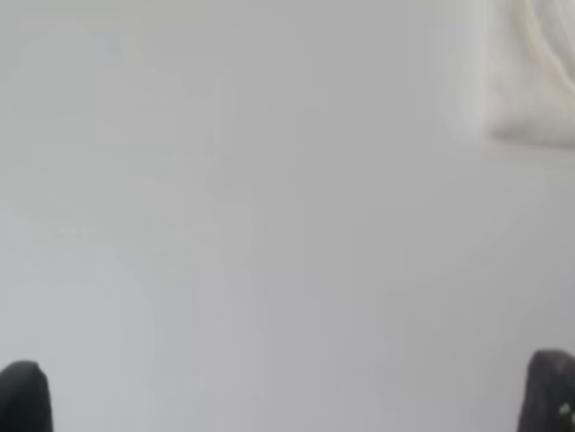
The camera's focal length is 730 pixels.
depth to pixel x=174, y=403:
416 mm
camera range to pixel x=247, y=83:
448 mm
pixel x=185, y=217 depth value:
437 mm
Euclidean distance pixel x=247, y=83 to pixel x=205, y=141:
44 mm
sensor-to-pixel x=3, y=111 distance:
464 mm
pixel x=480, y=161 depth estimate:
423 mm
